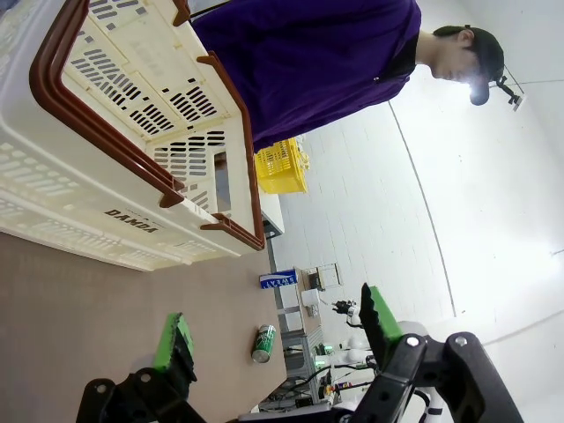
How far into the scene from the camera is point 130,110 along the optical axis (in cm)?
45.5

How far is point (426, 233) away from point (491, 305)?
124.5 cm

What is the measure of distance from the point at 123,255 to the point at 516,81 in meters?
5.172

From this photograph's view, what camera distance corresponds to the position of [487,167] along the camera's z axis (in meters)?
3.593

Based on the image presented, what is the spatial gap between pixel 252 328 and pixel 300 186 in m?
0.757

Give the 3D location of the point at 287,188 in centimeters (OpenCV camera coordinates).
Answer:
(-0.9, -18.2, 148.3)

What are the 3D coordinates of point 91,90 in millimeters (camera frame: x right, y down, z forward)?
(-285, -196, 365)

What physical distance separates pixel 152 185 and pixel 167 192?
0.015 m

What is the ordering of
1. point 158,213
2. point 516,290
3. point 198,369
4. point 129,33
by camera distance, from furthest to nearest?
point 516,290
point 198,369
point 129,33
point 158,213

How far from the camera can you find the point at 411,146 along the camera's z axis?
4.079 m

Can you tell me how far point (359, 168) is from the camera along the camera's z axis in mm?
4310

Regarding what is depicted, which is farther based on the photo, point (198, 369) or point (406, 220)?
point (406, 220)

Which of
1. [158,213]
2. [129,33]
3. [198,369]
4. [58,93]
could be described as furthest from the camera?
[198,369]

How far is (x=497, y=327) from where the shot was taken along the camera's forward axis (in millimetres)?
3189

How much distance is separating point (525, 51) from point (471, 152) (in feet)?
6.199

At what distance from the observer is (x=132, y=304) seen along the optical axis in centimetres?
41.1

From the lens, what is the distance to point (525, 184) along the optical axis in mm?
3336

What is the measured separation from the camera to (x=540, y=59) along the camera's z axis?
2977 millimetres

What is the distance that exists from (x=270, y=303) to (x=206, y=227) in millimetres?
849

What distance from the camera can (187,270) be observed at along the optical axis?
58.6 centimetres

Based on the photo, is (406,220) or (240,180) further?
(406,220)

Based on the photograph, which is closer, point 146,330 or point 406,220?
point 146,330

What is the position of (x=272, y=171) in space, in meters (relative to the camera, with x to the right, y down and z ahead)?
(-0.074, -0.242, 1.372)
